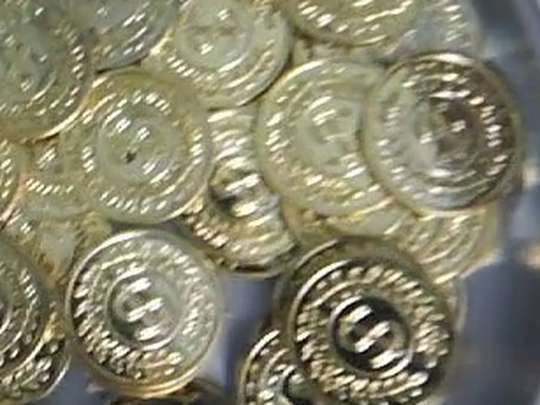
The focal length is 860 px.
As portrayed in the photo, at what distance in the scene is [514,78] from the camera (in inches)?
7.32

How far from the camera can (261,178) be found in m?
0.184

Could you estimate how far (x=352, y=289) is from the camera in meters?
0.179

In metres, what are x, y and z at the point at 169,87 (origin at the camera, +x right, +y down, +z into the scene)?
(-0.021, -0.024, 0.182)

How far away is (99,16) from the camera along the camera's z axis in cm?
18.2

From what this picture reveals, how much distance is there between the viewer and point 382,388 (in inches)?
7.07

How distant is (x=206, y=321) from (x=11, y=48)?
0.071 meters

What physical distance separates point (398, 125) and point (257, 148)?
29mm

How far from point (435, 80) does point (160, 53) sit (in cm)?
5.7

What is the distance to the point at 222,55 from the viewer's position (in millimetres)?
184

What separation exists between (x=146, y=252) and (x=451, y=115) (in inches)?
2.71

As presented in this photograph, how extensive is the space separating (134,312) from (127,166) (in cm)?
3.1

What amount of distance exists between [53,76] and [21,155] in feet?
0.059

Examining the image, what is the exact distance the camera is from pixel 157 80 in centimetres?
18.2

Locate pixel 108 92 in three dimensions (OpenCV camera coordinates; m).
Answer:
(-0.034, -0.023, 0.181)

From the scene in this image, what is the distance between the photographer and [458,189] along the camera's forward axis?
185 millimetres

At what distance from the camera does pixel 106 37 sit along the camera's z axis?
0.182 metres

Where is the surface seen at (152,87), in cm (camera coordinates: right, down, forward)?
(-2.5, -2.4, 18.2)
